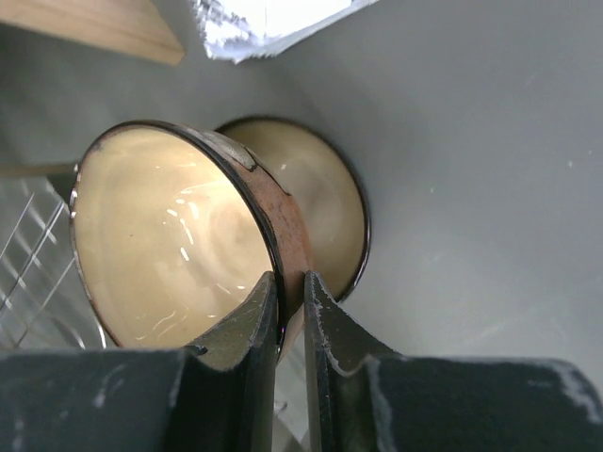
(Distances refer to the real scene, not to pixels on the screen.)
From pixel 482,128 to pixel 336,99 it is 4 inches.
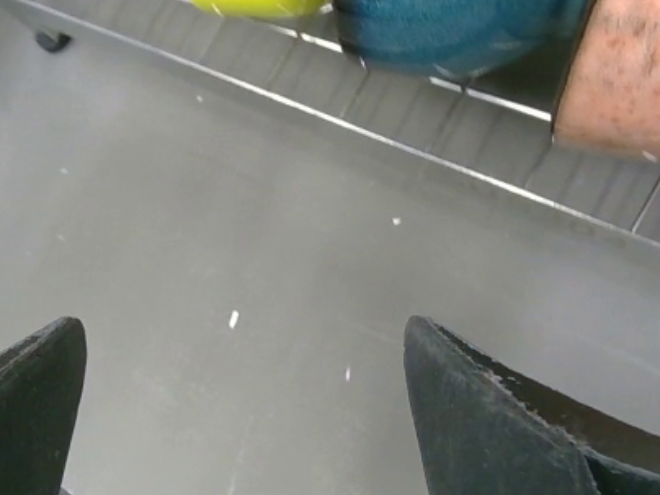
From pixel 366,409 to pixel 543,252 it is 4 inches.
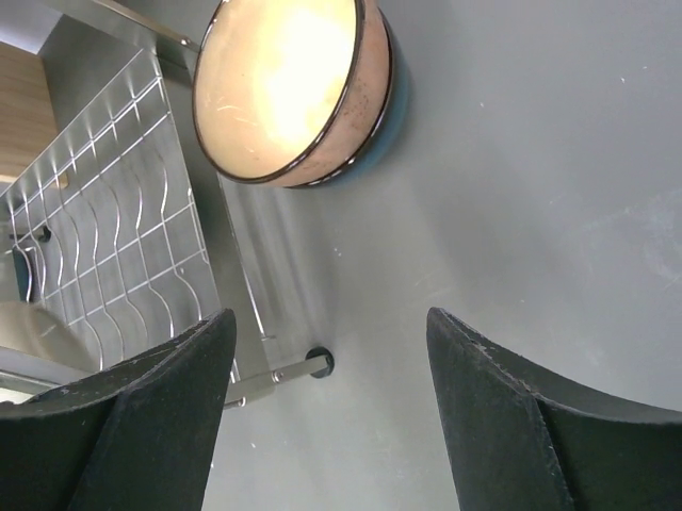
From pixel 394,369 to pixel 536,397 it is 9 inches.
